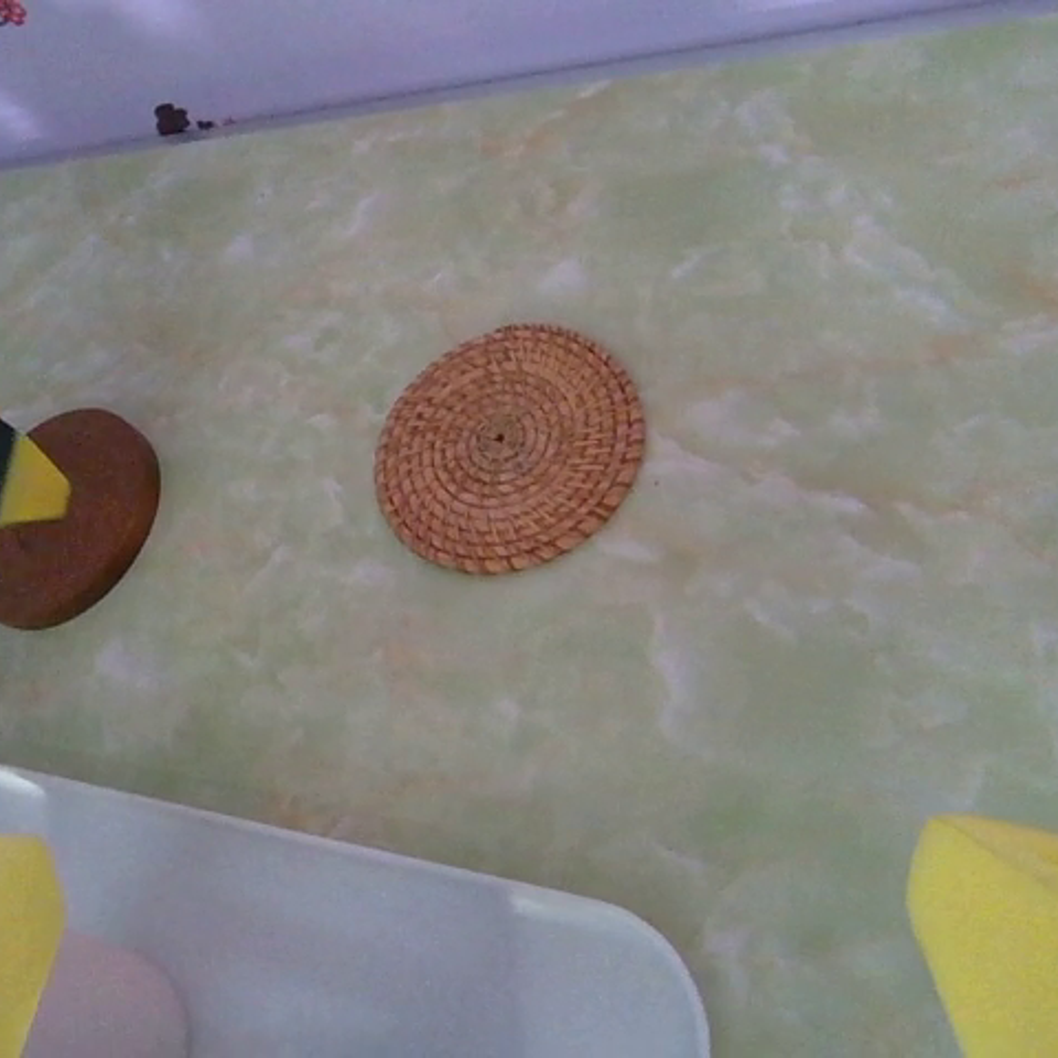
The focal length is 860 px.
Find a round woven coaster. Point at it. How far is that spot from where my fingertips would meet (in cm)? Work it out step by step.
Where the fingertips would meet: pixel (483, 866), depth ≈ 9.3 cm
Round woven coaster: pixel (510, 448), depth ≈ 33.0 cm
Forward = object depth - fingertip depth = 33.0 - 9.3 = 23.7 cm
Right of the fingertips ≈ 1.5 cm
Down from the fingertips ≈ -6.8 cm
Distance = sqrt(forward^2 + right^2 + down^2) = sqrt(23.7^2 + 1.5^2 + (-6.8)^2) = 24.7 cm
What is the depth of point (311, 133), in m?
0.465
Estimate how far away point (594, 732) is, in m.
0.278
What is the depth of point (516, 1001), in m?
0.250
